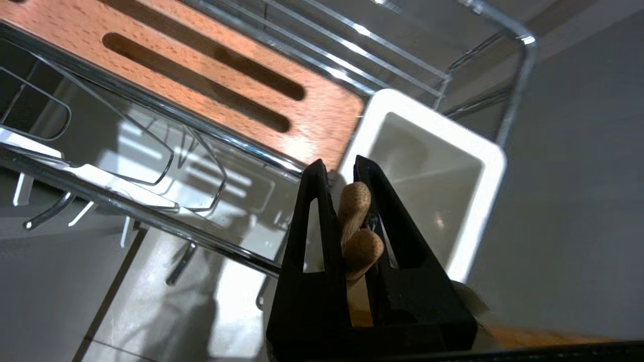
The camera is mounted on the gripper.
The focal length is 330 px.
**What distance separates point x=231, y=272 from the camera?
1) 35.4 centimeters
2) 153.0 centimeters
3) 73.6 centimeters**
3)

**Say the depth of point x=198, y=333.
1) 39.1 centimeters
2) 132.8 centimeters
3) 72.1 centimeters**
3)

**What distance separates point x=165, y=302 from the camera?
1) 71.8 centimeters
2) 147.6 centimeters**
1)

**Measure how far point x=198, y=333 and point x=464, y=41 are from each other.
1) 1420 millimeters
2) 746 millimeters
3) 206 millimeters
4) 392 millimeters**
2)

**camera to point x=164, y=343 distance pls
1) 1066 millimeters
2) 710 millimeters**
2)

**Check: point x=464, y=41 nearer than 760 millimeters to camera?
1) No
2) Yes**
2)

